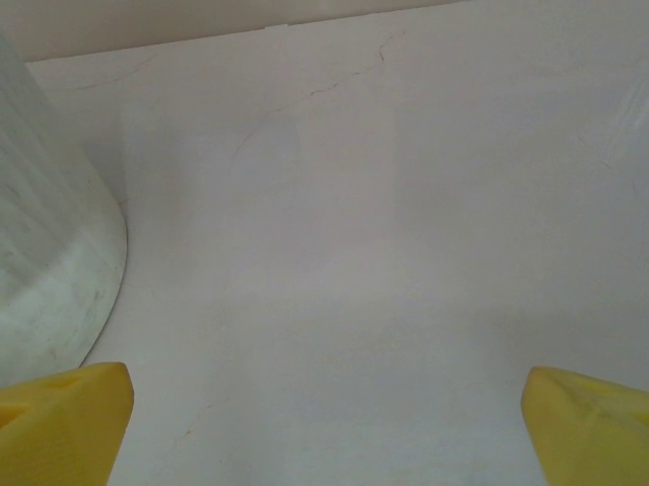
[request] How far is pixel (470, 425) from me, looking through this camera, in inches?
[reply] Roughly 5.6 in
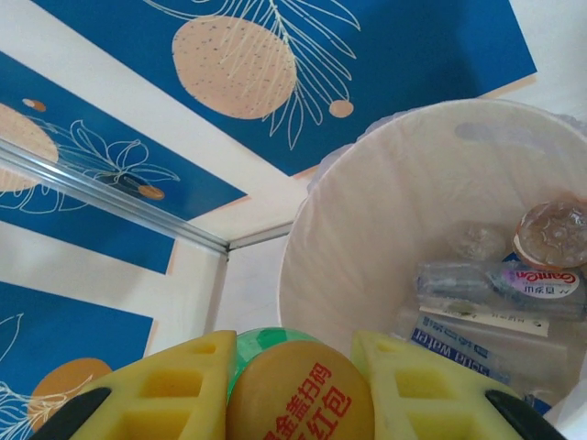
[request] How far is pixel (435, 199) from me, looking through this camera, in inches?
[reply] Roughly 15.9 in
